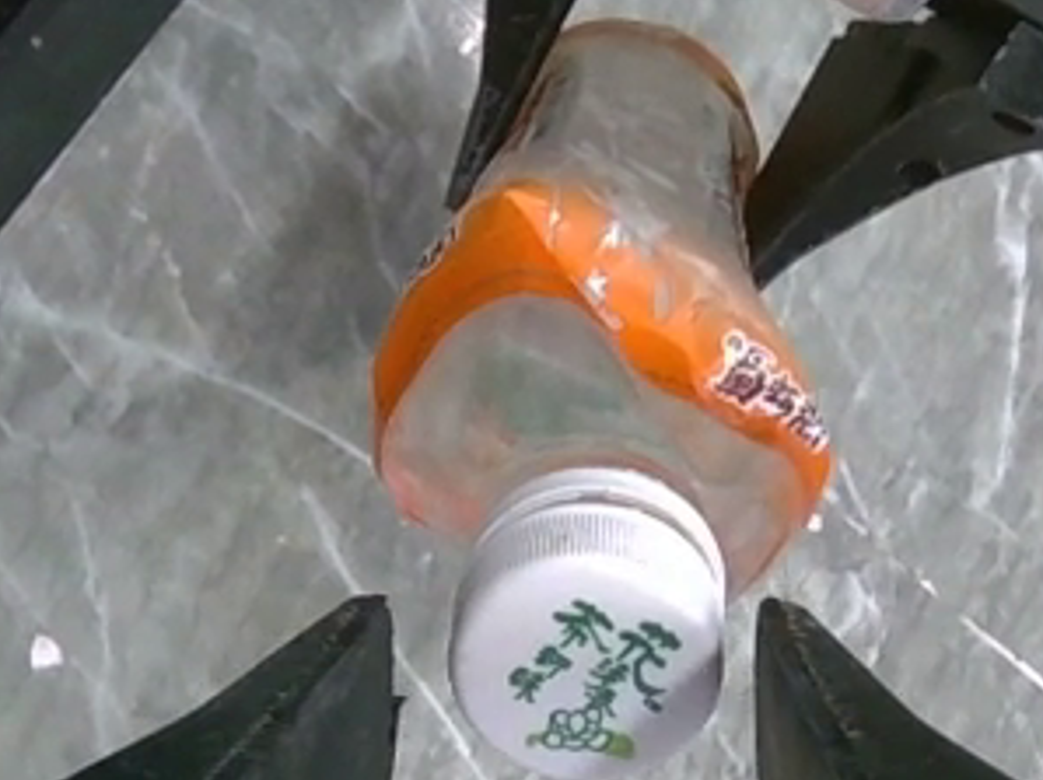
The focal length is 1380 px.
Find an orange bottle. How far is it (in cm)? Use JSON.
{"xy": [596, 410], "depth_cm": 17.9}
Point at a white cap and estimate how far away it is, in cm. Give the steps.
Position in the image: (586, 620)
Edge pixels: (588, 470), (588, 778)
Size in pixels = 778 - 470 = 308 px
Physical size: about 3.4 cm
Distance from the camera = focal length * physical size / size in pixels = 1380 * 3.4 / 308 = 15.2 cm
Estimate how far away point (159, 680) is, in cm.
38.1
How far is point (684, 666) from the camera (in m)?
0.147
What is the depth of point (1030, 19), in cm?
20.7
